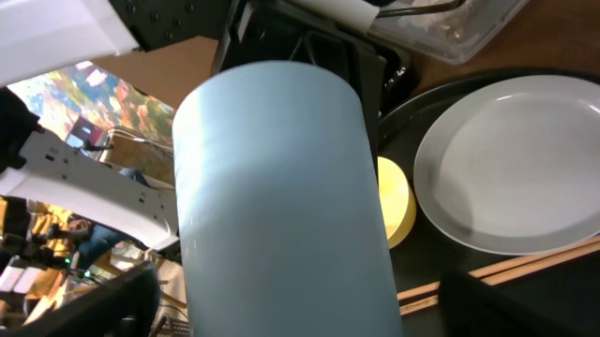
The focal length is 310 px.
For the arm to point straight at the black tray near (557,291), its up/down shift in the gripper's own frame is 124 mm down.
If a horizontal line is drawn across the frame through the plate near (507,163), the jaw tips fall below it.
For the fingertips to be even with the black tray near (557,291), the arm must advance 112 mm.
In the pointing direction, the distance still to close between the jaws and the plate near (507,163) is 216 mm.
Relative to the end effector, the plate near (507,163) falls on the right.
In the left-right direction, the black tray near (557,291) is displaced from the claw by 212 mm right.
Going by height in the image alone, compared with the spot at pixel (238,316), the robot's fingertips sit higher.
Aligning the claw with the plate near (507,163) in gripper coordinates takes 216 mm right and 54 mm down.
